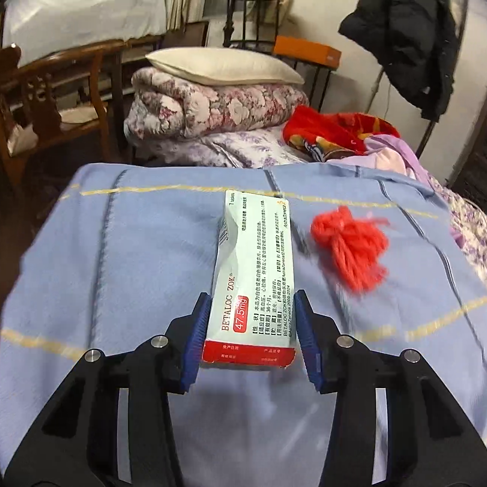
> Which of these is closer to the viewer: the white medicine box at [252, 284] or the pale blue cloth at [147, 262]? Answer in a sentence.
Of the two, the white medicine box at [252, 284] and the pale blue cloth at [147, 262], the one nearest the camera is the white medicine box.
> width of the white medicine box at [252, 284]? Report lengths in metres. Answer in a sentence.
In reality, the white medicine box at [252, 284] is 0.042 metres wide.
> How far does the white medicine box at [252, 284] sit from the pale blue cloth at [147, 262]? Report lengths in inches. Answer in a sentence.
The distance separating the pale blue cloth at [147, 262] and the white medicine box at [252, 284] is roughly 3.1 inches.
